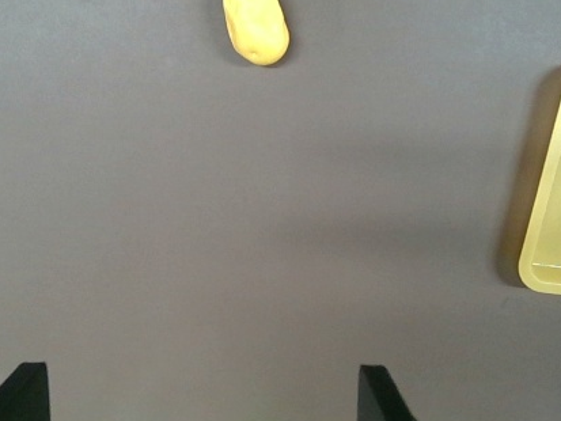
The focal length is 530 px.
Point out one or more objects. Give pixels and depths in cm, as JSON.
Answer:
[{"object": "potato", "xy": [256, 18], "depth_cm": 50.9}]

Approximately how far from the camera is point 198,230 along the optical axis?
61.9 cm

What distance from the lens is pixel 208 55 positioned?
1.872ft

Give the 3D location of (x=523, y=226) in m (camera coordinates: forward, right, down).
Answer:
(0.637, 0.282, 0.018)

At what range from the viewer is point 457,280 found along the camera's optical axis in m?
0.65

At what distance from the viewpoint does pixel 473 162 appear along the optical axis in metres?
0.62

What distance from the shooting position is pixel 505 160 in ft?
2.03

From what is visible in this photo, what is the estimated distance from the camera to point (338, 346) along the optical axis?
0.67m

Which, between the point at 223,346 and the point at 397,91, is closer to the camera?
the point at 397,91

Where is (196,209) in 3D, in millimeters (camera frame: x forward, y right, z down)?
(613, -99, -1)

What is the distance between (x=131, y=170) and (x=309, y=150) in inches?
8.10

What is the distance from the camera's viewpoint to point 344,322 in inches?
25.87

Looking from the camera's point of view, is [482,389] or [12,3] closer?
[12,3]

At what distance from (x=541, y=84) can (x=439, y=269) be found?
0.24 m

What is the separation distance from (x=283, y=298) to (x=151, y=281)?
6.35 inches

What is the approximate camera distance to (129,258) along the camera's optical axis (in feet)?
2.04

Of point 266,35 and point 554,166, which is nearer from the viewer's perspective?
point 266,35

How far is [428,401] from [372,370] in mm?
598
